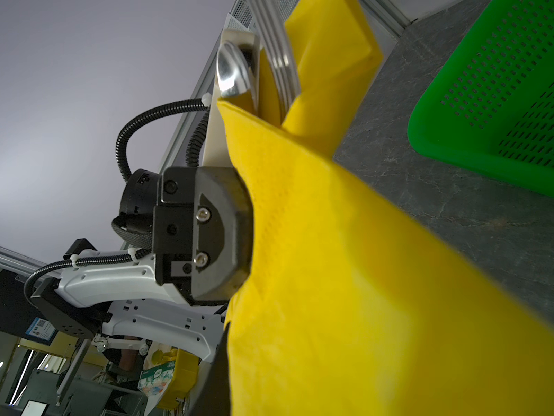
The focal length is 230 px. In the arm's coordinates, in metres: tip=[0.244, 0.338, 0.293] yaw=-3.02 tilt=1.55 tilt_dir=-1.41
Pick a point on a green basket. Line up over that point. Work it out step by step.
Green basket: at (491, 122)
Going straight down, the gripper lands: right of the image
Gap right in the image ≈ 0.187 m, after correcting for the viewing angle (in raw pixels, the point is left of the landing spot)
Gap up in the image ≈ 0.243 m
Image right, in the arm's axes = (cos(yaw), sin(yaw)) = (cos(-3.02), sin(-3.02)) = (-0.993, -0.121)
Image up, in the arm's axes = (-sin(yaw), cos(yaw)) = (0.121, -0.993)
Move = gap right · image right + gap up · image up = 0.187 · (-0.993, -0.121) + 0.243 · (0.121, -0.993) = (-0.156, -0.264) m
New position = tip + move = (0.244, 0.338) + (-0.156, -0.264) = (0.088, 0.074) m
Length of the move = √((-0.156)² + (-0.264)²) = 0.307 m
Lined up before the move (within 0.02 m)? 0.307 ≥ 0.02, so no
